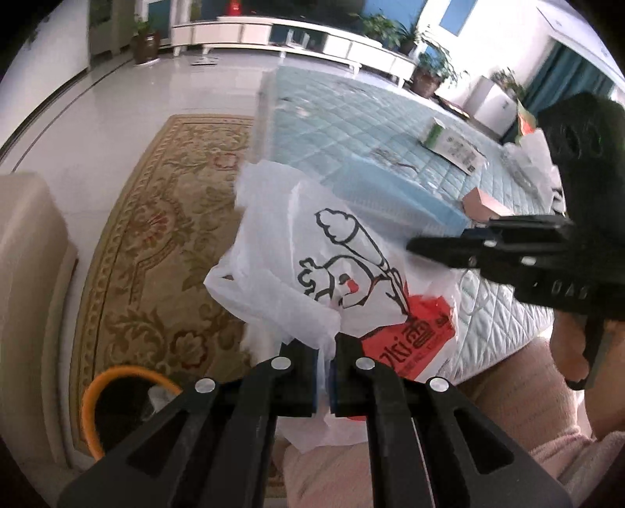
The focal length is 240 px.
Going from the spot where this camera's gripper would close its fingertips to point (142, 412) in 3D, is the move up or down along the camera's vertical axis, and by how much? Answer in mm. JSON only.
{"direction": "down", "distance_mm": 285}

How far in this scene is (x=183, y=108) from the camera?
1052 mm

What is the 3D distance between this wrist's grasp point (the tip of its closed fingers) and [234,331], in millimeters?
517

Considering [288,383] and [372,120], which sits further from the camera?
[372,120]

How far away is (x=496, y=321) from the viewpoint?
223mm

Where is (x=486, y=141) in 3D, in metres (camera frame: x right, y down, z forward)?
(0.612, -0.412, 0.605)

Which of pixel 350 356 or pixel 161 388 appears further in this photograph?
pixel 161 388

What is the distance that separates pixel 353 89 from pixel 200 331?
2.306 feet

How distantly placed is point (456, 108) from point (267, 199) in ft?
11.59

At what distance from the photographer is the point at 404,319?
0.11 metres

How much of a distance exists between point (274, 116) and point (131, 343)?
2.091ft

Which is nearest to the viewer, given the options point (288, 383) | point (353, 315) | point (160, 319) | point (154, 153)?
point (288, 383)

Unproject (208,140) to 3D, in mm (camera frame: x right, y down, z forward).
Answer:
(-470, -532, 914)

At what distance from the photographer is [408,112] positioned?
1.531 feet

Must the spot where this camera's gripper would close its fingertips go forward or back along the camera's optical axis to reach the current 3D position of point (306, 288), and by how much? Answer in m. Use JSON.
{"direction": "back", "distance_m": 0.032}

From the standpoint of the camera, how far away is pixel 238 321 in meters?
0.60

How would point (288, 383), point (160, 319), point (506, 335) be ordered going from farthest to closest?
point (160, 319)
point (506, 335)
point (288, 383)

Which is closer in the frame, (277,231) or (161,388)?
(277,231)

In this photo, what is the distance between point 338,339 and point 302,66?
8.370ft

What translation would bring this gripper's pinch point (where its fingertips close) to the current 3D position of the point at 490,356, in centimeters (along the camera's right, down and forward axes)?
(19.8, 7.4, 6.7)

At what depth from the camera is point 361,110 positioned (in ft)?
1.26

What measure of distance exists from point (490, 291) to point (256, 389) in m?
0.30

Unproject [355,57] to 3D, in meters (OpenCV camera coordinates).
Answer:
(0.440, -2.092, 1.812)

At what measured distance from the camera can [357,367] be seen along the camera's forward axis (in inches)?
2.88

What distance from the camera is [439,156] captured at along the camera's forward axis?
38.0 centimetres

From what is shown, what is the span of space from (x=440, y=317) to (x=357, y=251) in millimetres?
57

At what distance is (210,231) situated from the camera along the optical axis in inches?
27.68
